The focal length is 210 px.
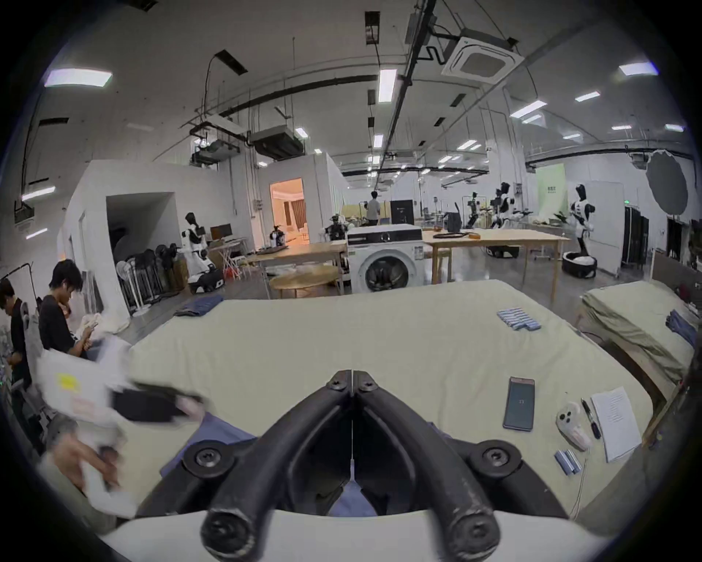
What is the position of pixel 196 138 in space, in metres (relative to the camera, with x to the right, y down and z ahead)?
(-4.210, -3.914, 3.732)

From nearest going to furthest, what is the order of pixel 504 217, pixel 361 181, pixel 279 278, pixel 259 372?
pixel 259 372 → pixel 279 278 → pixel 504 217 → pixel 361 181

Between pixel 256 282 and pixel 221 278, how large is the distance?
2.540 ft

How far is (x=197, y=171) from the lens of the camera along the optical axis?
167.23 inches

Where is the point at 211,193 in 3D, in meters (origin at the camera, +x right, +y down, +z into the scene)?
(-4.075, -2.576, 4.827)

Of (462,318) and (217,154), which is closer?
(462,318)

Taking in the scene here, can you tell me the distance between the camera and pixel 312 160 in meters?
5.820

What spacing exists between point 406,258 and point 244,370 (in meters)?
1.360

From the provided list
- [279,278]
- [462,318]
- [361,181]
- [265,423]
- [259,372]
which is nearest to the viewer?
[265,423]

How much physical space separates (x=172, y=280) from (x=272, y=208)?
3858 mm

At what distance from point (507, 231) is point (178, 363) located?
9.708ft

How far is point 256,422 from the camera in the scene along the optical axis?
1.317 feet

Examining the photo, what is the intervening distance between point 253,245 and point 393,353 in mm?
6286

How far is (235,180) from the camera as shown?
5338 mm

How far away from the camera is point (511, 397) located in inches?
14.11

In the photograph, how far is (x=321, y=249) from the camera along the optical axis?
5.675ft

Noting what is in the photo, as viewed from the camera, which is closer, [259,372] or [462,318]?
[259,372]

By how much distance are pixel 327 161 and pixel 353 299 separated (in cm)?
628.3

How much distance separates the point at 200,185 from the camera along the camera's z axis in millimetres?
4423

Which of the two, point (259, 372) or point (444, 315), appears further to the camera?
point (444, 315)

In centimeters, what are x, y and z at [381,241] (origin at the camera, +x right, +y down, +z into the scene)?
(23.0, -30.5, 155.5)

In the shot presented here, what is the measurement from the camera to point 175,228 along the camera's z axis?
12.514ft

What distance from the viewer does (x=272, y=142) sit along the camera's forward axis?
14.739ft
